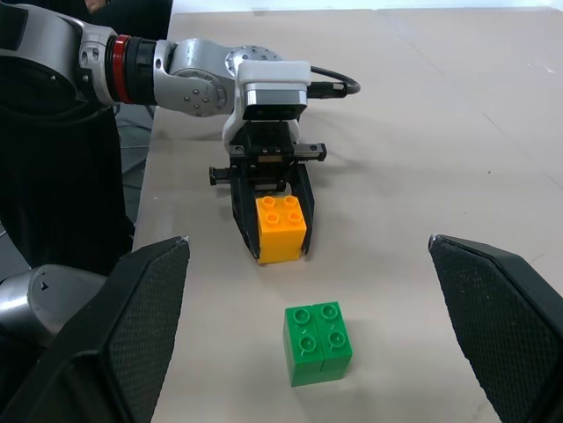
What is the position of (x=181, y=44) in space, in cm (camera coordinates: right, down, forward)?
(-8.2, -14.3, 29.7)

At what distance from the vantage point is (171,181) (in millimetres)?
313

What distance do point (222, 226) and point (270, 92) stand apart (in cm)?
11.1

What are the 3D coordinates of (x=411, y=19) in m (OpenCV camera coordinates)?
(0.245, -0.349, 0.628)

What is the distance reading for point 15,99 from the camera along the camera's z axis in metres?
0.29

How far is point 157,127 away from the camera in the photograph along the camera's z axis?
369 millimetres

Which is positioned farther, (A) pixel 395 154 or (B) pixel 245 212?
(A) pixel 395 154

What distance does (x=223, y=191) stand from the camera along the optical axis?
0.999ft

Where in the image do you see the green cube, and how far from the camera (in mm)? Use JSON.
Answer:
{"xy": [317, 343], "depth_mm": 181}

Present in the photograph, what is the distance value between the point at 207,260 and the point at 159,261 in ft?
0.58

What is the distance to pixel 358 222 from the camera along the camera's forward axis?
28.2cm

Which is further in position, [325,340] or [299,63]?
[299,63]

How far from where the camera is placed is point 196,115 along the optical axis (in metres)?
0.32

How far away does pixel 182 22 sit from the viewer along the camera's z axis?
57.5 cm

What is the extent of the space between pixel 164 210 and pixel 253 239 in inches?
3.54

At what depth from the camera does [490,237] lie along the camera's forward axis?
272 mm

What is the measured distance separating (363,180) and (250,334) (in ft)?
0.57

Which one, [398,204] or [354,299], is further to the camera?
[398,204]
